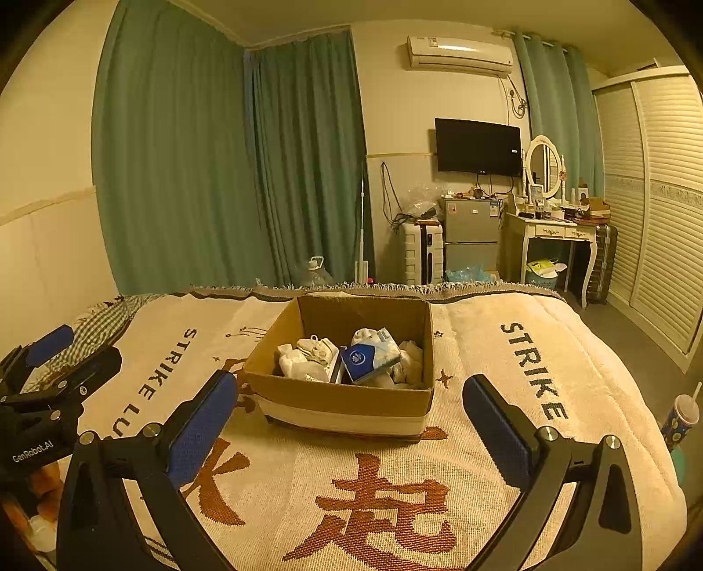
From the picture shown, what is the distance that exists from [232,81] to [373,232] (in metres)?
1.77

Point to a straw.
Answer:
[697,391]

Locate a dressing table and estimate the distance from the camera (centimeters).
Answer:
(558, 233), 148.9 centimeters

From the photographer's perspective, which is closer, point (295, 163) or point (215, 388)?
point (215, 388)

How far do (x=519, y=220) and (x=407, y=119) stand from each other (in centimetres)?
114.3

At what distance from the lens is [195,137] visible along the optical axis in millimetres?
1228

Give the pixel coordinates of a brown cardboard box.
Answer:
[334,398]

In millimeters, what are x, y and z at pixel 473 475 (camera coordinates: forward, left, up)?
(237, -142, -207)

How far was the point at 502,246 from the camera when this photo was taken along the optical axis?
1855 mm

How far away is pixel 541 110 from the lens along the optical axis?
1.42 m

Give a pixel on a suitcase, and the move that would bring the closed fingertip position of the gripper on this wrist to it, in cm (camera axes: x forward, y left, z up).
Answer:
(422, 253), offset (161.7, -47.7, 31.4)

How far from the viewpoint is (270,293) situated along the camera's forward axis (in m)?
0.70

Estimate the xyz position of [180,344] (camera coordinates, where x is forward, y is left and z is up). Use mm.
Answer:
(537, 396, -115)

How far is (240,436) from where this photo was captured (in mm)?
324

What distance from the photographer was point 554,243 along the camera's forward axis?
5.778 ft

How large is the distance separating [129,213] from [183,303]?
26.01 inches

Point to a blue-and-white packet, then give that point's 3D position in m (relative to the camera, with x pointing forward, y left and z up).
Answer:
[367, 358], at (0.347, -0.022, -0.083)

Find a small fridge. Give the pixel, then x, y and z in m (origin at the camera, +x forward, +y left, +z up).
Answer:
(470, 233), at (1.676, -0.814, 0.416)

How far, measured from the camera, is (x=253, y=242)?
2032 mm

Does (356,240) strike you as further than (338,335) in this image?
Yes

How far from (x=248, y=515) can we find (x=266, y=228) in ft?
7.44

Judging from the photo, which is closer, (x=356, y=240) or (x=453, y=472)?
(x=453, y=472)

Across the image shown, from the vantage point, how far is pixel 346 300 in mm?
431
